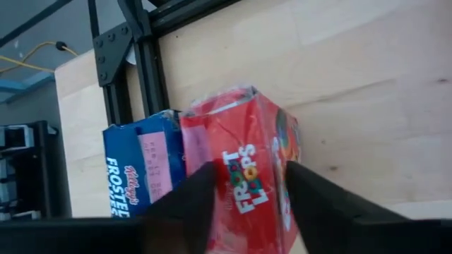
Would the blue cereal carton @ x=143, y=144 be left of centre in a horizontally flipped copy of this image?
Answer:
No
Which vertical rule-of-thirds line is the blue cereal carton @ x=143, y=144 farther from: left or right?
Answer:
Right
